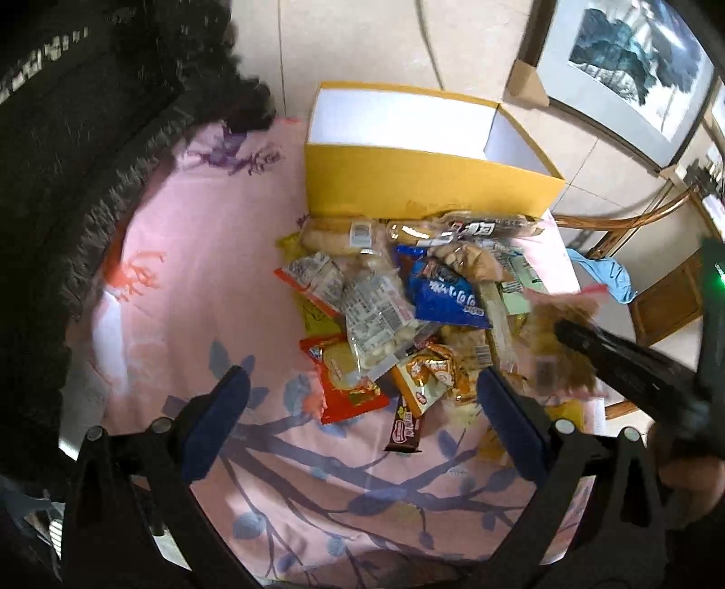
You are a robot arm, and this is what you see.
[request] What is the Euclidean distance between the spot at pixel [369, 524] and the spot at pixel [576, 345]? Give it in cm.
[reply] 23.4 centimetres
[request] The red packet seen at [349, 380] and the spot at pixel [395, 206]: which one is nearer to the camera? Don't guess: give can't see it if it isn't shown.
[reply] The red packet seen at [349, 380]
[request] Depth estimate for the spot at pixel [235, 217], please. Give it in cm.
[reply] 35.4 centimetres
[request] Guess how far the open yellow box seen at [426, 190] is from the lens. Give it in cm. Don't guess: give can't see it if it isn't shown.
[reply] 30.1 centimetres
